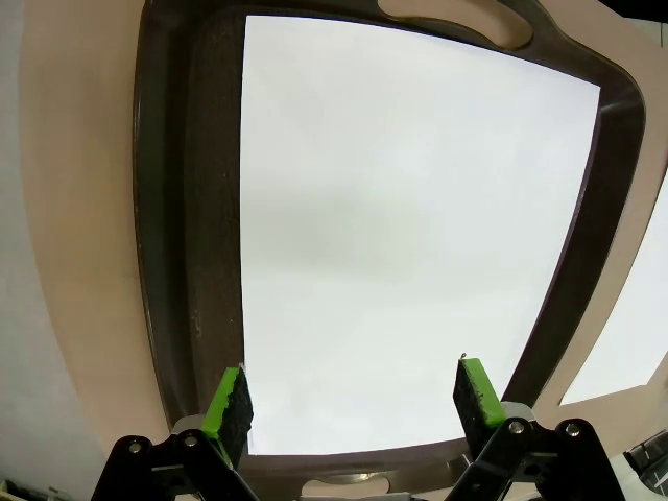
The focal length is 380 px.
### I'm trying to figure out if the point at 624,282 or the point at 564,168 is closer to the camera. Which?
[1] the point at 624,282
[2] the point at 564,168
[2] the point at 564,168

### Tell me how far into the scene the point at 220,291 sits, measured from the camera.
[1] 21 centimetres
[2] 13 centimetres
[1] 21 centimetres

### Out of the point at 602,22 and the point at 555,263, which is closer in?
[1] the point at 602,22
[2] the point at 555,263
[1] the point at 602,22

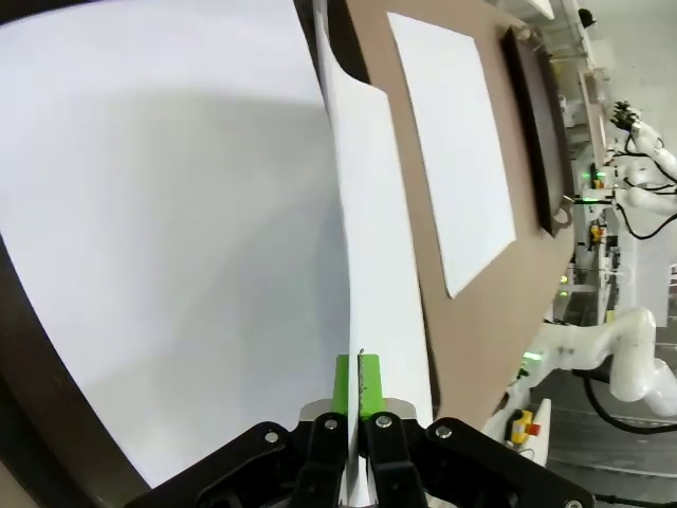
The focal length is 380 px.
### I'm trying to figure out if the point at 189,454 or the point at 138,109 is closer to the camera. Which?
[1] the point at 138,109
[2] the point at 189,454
[1] the point at 138,109

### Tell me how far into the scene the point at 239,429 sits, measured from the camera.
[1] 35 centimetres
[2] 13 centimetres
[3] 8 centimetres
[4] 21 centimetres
[4] 21 centimetres

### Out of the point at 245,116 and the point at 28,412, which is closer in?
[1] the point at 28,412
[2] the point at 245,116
[1] the point at 28,412

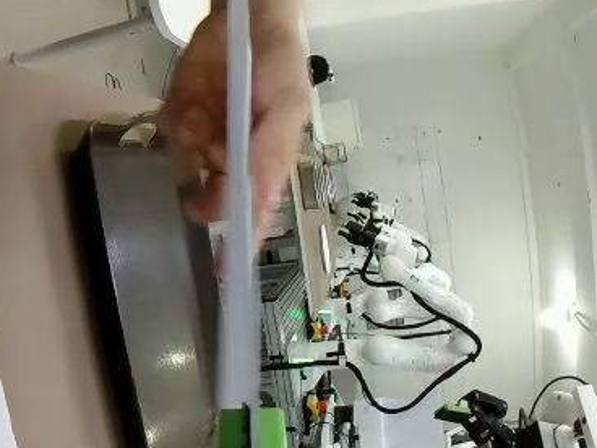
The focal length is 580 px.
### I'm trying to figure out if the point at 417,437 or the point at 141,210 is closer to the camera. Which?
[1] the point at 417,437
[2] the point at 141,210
[2] the point at 141,210

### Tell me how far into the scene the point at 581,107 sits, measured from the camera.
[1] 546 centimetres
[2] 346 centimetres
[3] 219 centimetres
[2] 346 centimetres

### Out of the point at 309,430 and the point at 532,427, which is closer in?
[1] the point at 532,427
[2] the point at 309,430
[1] the point at 532,427

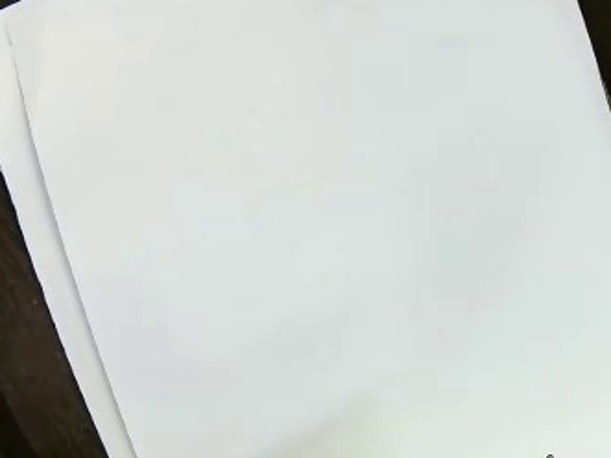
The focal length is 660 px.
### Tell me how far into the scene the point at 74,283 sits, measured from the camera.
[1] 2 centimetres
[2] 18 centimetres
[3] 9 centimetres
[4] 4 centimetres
[2] 18 centimetres

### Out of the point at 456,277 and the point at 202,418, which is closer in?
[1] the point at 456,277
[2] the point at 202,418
[2] the point at 202,418

